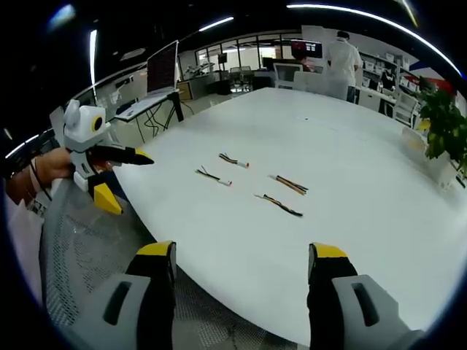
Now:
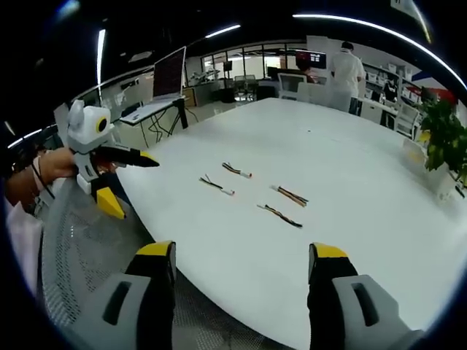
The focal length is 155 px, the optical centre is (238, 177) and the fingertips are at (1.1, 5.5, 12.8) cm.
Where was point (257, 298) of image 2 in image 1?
[257, 291]
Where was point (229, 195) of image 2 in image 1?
[226, 186]
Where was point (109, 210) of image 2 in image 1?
[107, 206]
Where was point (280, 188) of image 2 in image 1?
[278, 176]
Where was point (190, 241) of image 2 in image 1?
[188, 235]
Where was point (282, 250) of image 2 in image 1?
[281, 240]
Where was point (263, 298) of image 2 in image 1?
[263, 291]
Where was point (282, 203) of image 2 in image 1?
[281, 192]
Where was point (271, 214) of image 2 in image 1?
[269, 204]
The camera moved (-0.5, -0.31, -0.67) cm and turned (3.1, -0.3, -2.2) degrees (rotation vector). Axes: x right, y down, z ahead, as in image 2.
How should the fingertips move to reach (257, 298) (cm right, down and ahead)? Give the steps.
In image 1: (257, 291)
Lens distortion: too large to triangulate
Estimated depth ≈ 15.3 cm
Right of the camera ≈ 2.5 cm
Down from the camera ≈ 15.6 cm
Offset = (right, down, depth) - fingertips = (2.5, 15.6, 15.3) - (1.1, 5.5, 12.8) = (1.4, 10.1, 2.5) cm
Between the fingers? no
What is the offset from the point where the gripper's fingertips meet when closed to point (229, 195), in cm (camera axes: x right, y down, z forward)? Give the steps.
In image 1: (226, 186)
Lens distortion: small
Without the rotation = (226, 186) rotated by (-3.1, 0.3, 2.2) degrees = (226, 194)
Shift in x = 226 - 229 = -3 px, too small to triangulate
Estimated depth ≈ 31.0 cm
Right of the camera = (x - centre x) × depth / focal length = (229 - 238) × 31.0 / 155 = -1.8 cm
Down from the camera = (y - centre y) × depth / focal length = (195 - 177) × 31.0 / 155 = 3.6 cm
Offset = (right, down, depth) - fingertips = (-1.8, 3.6, 31.0) - (1.1, 5.5, 12.8) = (-2.9, -1.9, 18.2) cm
Between the fingers? no
